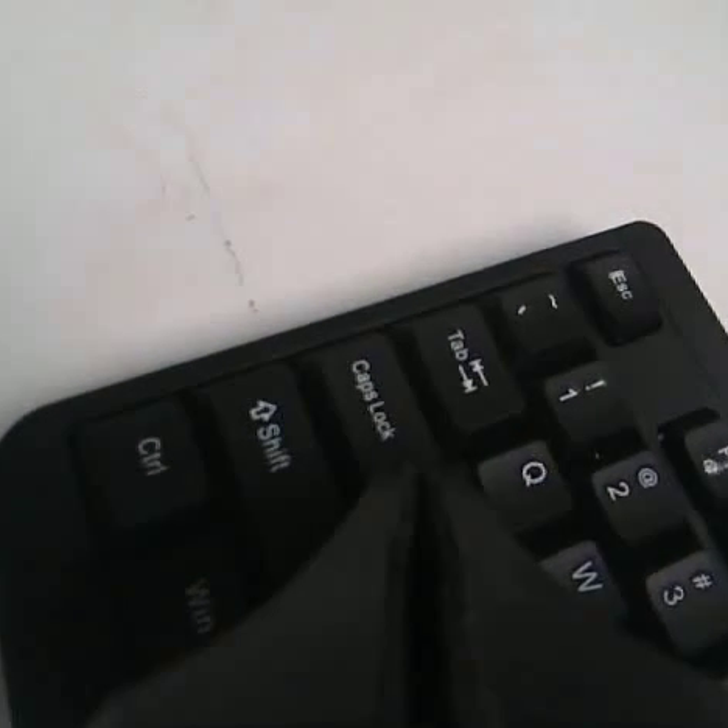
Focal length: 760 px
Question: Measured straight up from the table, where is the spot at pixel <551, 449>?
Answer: approximately 2.1 centimetres

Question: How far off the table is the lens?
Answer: approximately 14.5 centimetres

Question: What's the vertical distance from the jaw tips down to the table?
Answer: approximately 2.5 centimetres

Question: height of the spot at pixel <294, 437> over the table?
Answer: approximately 2.0 centimetres

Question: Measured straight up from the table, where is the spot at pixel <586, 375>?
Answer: approximately 2.2 centimetres

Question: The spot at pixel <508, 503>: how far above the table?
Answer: approximately 2.1 centimetres

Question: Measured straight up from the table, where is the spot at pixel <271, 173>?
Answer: approximately 0.0 centimetres

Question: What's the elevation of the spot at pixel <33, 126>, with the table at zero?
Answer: approximately 0.0 centimetres

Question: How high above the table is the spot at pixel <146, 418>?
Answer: approximately 1.8 centimetres

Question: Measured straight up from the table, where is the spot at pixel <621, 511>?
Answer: approximately 2.2 centimetres

